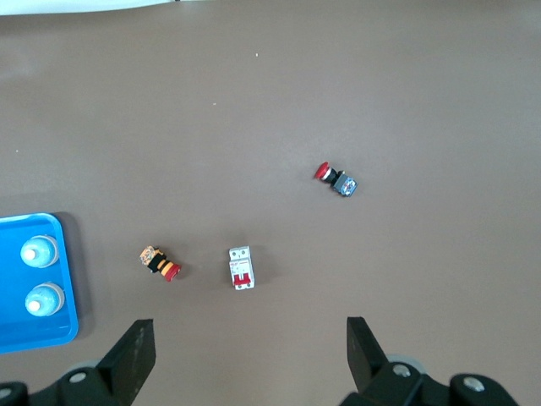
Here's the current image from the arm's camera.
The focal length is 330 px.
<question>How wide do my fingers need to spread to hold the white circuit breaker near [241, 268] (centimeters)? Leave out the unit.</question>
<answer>3.7</answer>
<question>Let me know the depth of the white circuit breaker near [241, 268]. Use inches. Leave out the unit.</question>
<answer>23.7</answer>
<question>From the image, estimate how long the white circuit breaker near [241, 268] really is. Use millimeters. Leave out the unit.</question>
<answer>77</answer>
